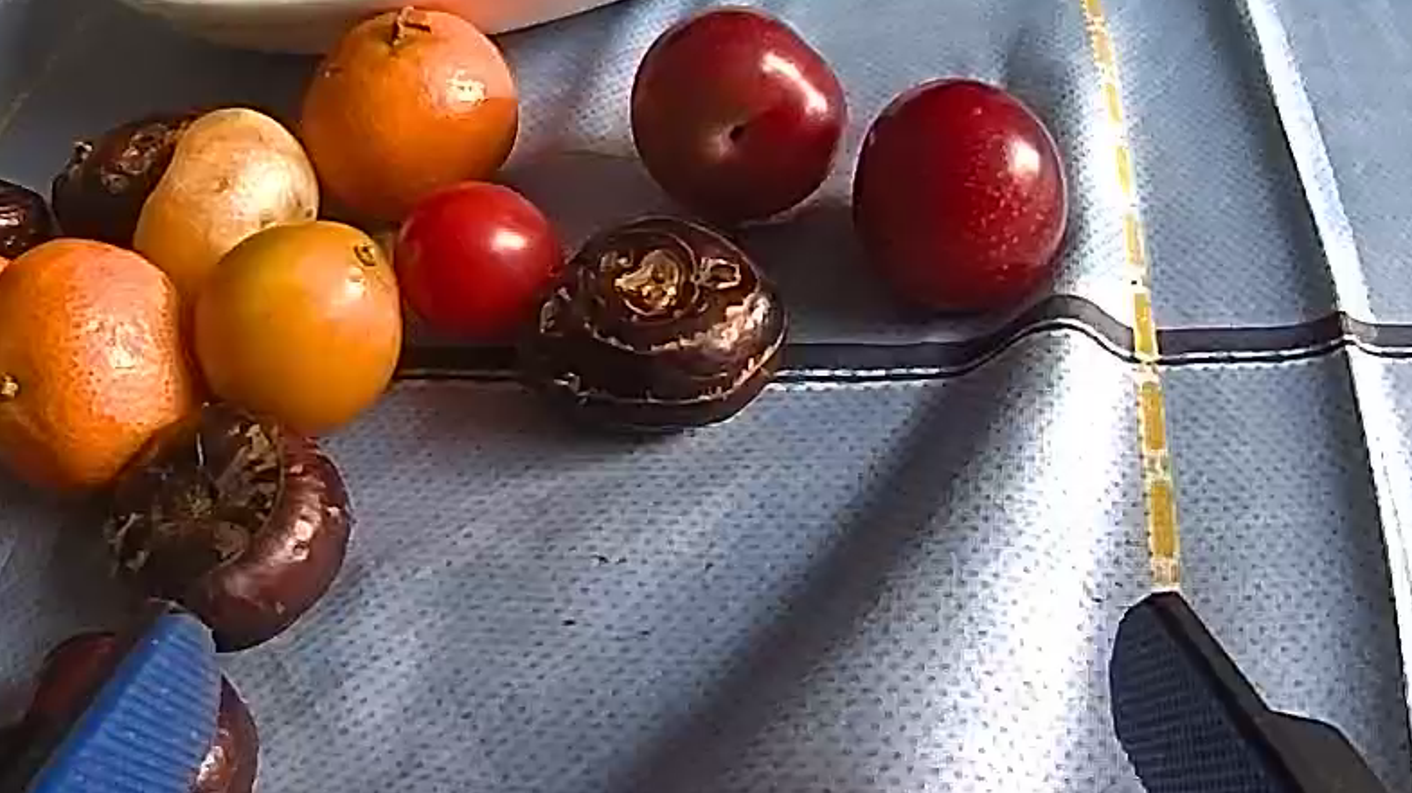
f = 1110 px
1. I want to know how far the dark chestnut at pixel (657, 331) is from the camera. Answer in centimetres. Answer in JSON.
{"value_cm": 17.4}
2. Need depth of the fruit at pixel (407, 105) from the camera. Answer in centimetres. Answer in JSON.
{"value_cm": 20.9}
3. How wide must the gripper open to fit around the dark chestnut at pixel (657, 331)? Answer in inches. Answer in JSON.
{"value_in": 1.5}
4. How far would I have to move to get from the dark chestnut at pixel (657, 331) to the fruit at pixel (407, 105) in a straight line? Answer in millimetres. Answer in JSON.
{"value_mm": 74}
